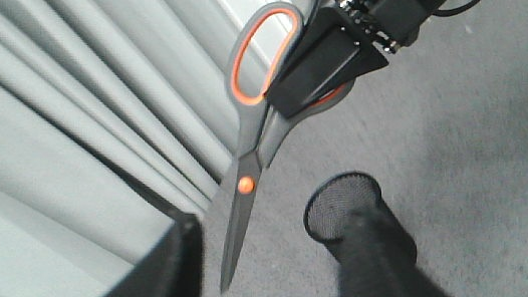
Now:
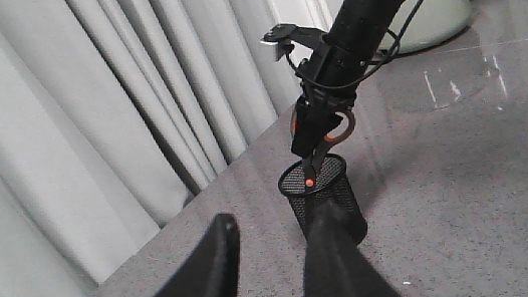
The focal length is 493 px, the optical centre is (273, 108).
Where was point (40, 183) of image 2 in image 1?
[9, 293]
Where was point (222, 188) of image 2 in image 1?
[222, 217]
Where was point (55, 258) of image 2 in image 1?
out of view
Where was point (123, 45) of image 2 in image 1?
[57, 91]
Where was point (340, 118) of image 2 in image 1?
moved
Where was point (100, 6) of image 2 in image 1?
[14, 54]
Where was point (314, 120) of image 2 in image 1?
moved
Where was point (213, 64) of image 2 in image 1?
[166, 76]
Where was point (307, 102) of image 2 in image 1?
moved
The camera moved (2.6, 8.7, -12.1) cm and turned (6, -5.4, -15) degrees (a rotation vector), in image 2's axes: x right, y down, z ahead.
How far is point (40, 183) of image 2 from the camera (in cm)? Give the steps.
Match in image 1: (9, 293)
Lens distortion: small
Corrected for the turn = (9, 293) rotated by (-6, 5.4, 15) degrees = (13, 274)
Disparity in y = 274 - 183 = 91 px
Pixels from centre = 274 - 108 = 166 px
Depth = (focal length · move down - pixels from centre · move ahead) / disparity = (493 · 8.7 - 166 · (-12.1)) / 91 = (4289.1 - (-2008.6)) / 91 = 6297.7 / 91 = 69.2 cm
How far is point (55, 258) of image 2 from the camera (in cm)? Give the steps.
Match in image 1: out of view, so can't triangulate
Depth ≈ 71.2 cm
